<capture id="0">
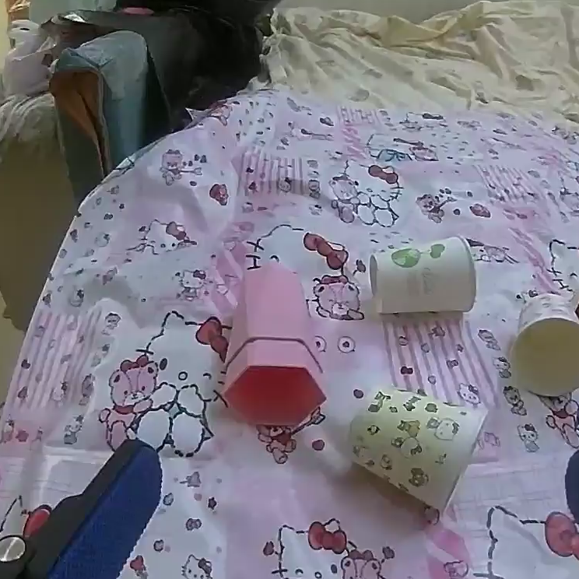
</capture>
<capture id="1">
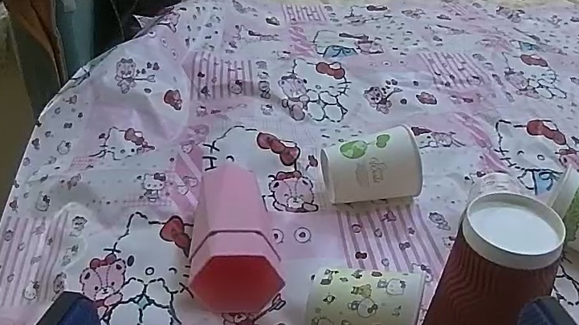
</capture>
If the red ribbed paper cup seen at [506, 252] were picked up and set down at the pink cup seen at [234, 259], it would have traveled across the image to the left.
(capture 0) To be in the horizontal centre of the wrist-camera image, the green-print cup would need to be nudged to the left.
